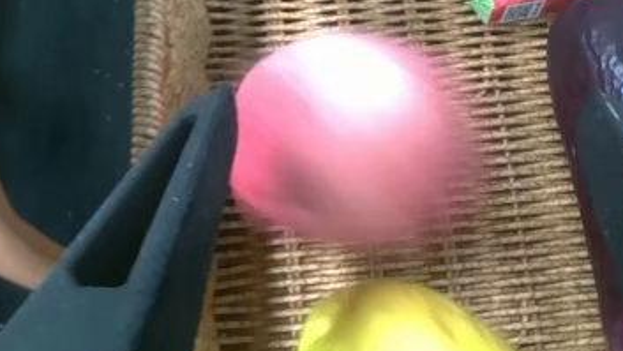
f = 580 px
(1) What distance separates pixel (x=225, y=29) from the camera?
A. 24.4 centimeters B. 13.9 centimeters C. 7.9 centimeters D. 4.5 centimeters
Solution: A
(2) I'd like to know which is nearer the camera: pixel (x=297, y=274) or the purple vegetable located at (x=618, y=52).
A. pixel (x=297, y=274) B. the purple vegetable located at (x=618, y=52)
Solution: B
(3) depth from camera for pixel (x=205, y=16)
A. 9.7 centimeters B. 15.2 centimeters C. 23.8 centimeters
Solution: C
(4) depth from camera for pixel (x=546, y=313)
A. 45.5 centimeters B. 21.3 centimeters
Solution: B
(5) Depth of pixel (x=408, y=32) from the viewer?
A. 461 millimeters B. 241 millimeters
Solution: B
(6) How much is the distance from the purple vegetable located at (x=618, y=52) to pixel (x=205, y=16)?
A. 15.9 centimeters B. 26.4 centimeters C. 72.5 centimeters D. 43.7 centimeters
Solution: A
